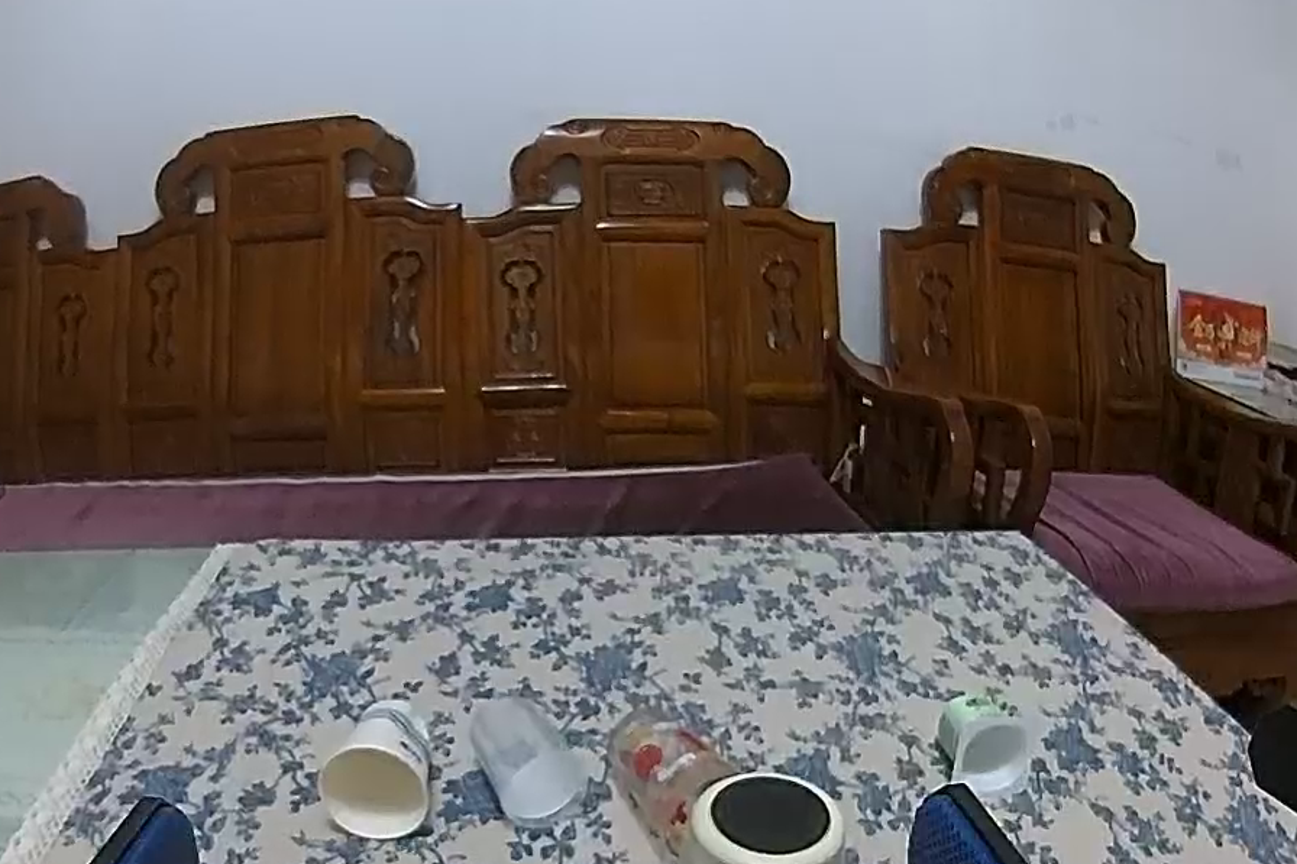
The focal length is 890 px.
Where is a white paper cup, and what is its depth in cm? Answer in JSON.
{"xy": [378, 772], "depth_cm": 53.9}
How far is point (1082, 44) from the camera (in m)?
1.44
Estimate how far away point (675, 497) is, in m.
1.47
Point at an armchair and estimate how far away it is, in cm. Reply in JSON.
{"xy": [1109, 436], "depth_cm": 161.6}
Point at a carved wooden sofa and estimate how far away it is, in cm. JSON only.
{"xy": [414, 378], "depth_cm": 163.0}
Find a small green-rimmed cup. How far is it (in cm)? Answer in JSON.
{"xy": [986, 743], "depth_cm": 56.3}
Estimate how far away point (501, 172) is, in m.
1.58
